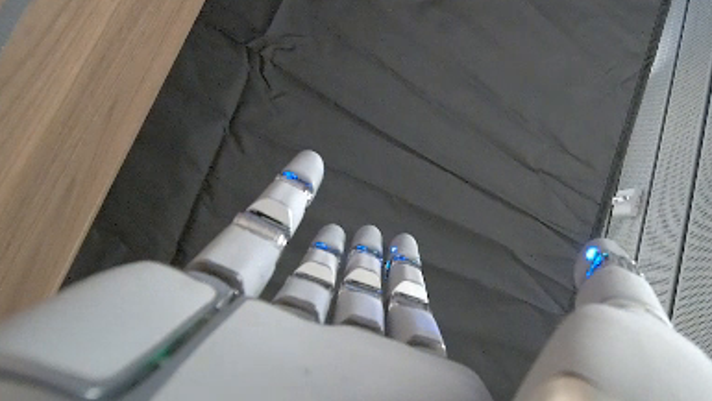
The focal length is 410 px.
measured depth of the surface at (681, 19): 183.6 centimeters
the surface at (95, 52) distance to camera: 39.0 centimeters
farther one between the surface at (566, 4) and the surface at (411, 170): the surface at (566, 4)
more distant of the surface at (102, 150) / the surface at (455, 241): the surface at (455, 241)
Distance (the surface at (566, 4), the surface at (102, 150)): 88.3 centimeters
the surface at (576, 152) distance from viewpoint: 83.7 centimeters
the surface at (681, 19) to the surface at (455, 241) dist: 203.2 centimeters
